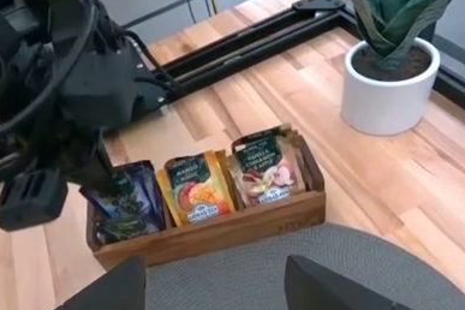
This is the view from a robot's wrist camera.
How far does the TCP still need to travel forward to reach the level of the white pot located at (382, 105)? approx. 0.348 m
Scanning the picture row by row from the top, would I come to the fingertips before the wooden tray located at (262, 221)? no
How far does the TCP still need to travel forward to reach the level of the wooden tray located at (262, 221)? approx. 0.271 m
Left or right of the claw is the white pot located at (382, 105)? right
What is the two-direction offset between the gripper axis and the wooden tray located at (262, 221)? 0.070 m right, 0.100 m down
